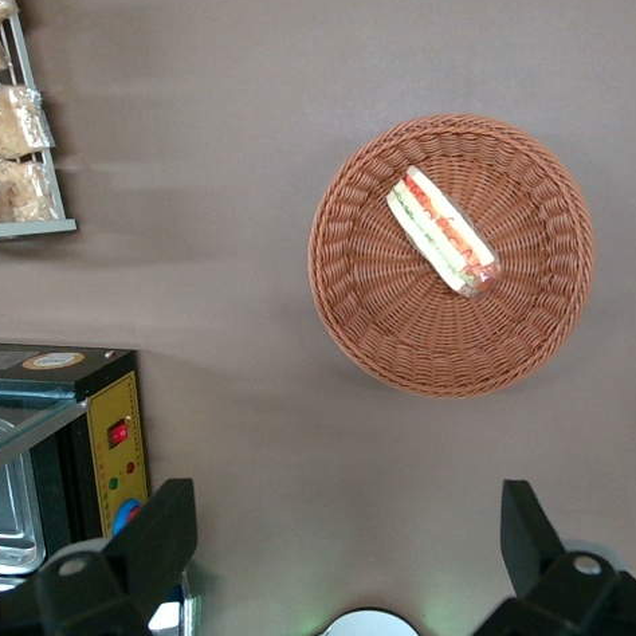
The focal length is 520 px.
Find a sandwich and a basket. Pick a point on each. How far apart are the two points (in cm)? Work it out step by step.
Sandwich: pixel (443, 231), depth ≈ 48.5 cm
Basket: pixel (362, 315), depth ≈ 59.6 cm
Difference in the image plane ≈ 11.2 cm
Depth difference = 59.6 - 48.5 = 11.1 cm
Total distance = √(difference in the image plane² + depth difference²) = √(11.2² + 11.1²) = 15.8 cm
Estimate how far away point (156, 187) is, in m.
0.594
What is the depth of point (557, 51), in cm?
53.1
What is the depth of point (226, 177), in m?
0.585
